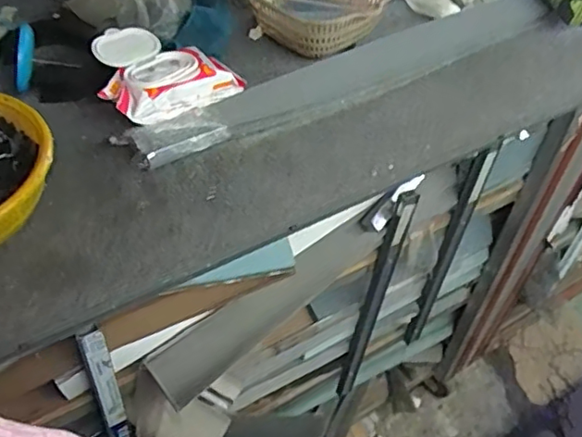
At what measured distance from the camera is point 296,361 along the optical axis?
1.016 metres

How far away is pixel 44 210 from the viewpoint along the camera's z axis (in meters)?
0.600

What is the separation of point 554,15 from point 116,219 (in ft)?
2.657

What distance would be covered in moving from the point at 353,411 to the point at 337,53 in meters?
0.871

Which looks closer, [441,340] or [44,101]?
[44,101]

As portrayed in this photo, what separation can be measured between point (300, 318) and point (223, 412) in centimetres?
19.8

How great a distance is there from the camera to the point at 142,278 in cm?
55.8

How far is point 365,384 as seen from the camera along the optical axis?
138.2 cm

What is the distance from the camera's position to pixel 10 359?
526 millimetres

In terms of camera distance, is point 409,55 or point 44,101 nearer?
point 44,101

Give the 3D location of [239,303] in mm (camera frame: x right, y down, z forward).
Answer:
(-66, 107, 754)

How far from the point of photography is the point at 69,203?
2.014 feet

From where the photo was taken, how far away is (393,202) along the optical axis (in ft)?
2.809

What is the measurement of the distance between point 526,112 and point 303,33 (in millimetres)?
327

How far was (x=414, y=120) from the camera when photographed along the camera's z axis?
785 millimetres

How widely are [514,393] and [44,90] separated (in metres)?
1.493

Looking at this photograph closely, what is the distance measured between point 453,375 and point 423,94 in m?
0.966

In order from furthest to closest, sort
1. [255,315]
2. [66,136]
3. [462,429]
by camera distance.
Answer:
1. [462,429]
2. [255,315]
3. [66,136]

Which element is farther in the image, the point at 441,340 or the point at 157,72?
the point at 441,340

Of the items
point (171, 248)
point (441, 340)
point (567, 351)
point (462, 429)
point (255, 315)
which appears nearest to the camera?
point (171, 248)

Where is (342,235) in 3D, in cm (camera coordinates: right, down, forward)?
(7.6, 2.5, 86.6)

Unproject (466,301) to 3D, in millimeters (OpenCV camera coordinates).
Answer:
(391, 183, 1328)

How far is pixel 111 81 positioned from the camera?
0.690 m
